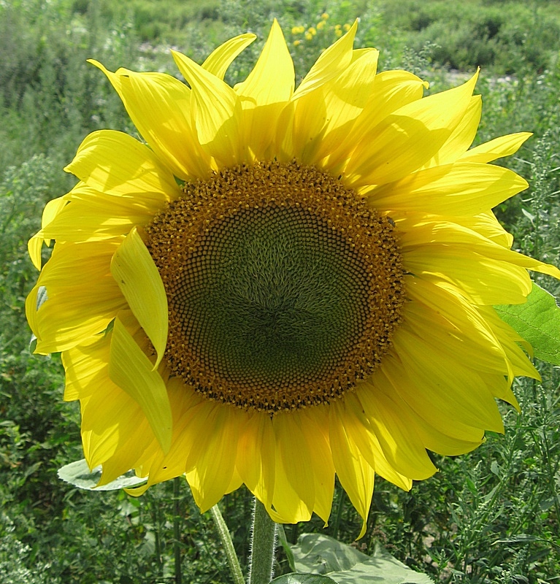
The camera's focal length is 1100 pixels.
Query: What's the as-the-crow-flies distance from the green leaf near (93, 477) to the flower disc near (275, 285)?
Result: 7.9 inches
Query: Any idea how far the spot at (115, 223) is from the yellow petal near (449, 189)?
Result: 7.1 inches
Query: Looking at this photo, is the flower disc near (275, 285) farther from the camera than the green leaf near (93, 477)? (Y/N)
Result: N
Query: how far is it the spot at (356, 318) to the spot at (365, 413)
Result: 2.2 inches
